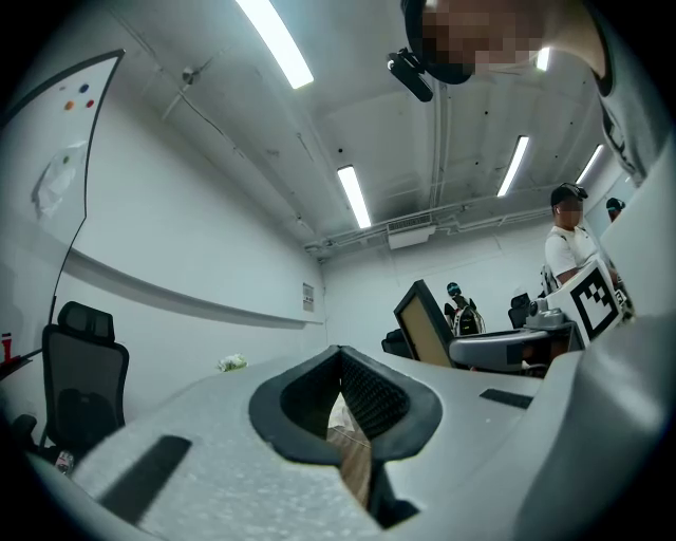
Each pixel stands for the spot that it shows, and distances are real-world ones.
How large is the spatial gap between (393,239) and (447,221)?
1213 mm

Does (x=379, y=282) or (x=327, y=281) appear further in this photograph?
(x=327, y=281)

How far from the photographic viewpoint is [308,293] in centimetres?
311.7

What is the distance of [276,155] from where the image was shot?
69.61 inches

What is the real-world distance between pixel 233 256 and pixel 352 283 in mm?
2499

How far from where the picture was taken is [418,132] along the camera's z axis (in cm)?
167.6

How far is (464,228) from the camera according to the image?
8.799ft

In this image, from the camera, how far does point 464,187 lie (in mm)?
2679

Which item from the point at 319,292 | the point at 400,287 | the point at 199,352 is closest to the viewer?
the point at 199,352

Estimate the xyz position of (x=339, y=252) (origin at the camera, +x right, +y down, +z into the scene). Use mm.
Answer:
(40, -390, 3872)

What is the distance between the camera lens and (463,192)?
280.4 centimetres

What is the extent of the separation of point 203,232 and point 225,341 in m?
1.159

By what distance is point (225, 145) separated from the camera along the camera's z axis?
132.8 centimetres

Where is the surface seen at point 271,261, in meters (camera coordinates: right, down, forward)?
(-0.992, -0.096, 2.291)

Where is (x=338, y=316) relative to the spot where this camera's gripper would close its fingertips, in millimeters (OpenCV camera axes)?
(5, 1013, 3286)

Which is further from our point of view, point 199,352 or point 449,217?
point 449,217

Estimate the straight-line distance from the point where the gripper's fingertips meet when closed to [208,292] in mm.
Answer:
1699

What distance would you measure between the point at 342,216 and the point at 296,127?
1.739 m

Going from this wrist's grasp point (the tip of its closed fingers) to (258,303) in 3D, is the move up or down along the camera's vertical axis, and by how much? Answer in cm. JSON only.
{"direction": "down", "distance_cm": 39.6}

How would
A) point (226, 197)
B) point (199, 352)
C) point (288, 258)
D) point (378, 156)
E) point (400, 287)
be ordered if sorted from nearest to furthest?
point (199, 352)
point (226, 197)
point (378, 156)
point (288, 258)
point (400, 287)

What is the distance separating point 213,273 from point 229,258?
27.9 centimetres

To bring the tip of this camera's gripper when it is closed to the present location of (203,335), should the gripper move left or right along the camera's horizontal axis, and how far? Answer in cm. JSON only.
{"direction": "left", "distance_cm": 130.4}

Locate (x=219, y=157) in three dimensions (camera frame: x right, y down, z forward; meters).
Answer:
(-1.437, -1.334, 1.429)

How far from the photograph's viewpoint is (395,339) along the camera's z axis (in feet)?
7.484

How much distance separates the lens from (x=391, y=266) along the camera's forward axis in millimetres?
3392

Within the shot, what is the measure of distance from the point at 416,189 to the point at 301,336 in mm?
3339

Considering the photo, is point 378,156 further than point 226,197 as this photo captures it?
Yes
